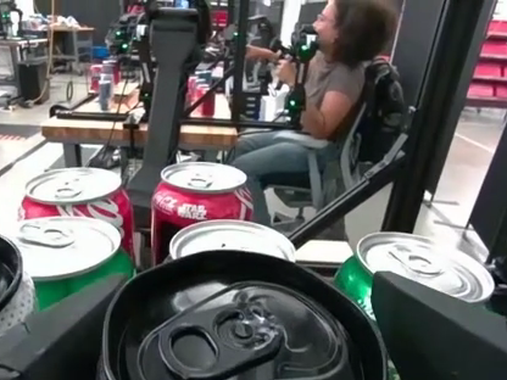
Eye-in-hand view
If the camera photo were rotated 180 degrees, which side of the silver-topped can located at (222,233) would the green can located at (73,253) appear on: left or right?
Right
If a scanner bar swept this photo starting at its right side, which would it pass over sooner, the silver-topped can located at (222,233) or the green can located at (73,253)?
The silver-topped can
